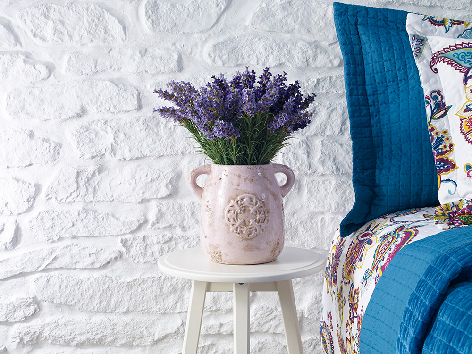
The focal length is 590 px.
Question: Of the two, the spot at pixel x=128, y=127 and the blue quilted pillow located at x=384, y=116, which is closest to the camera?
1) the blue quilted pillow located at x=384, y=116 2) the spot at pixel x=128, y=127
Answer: 1) the blue quilted pillow located at x=384, y=116

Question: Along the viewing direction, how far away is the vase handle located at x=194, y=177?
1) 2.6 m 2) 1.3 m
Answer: 2) 1.3 m

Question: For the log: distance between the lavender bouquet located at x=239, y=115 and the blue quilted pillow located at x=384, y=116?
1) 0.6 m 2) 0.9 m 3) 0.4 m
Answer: 3) 0.4 m

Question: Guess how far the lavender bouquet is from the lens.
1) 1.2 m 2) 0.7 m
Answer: 1) 1.2 m

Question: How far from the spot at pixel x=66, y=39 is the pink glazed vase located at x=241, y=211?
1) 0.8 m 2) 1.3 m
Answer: 1) 0.8 m

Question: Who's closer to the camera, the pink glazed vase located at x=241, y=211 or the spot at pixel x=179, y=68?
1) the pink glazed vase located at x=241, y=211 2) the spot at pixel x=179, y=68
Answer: 1) the pink glazed vase located at x=241, y=211

